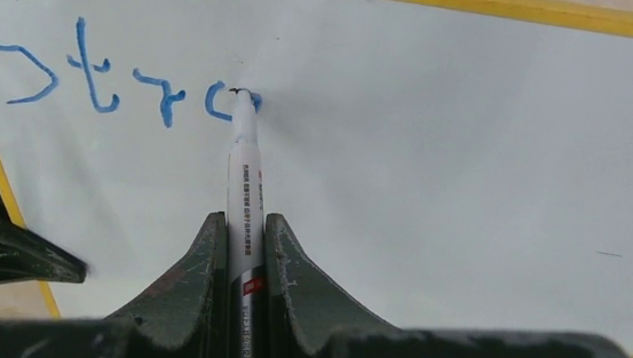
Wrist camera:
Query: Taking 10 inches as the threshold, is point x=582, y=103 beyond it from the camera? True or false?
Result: False.
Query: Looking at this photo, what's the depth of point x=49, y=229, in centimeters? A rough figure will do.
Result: Roughly 24 centimeters.
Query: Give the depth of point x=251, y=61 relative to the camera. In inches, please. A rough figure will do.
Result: Roughly 7 inches.
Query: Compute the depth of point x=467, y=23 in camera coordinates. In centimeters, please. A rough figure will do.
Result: Roughly 15 centimeters.
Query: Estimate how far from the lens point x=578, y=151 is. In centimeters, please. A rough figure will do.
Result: Roughly 19 centimeters.
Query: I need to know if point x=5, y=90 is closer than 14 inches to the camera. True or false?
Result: True.
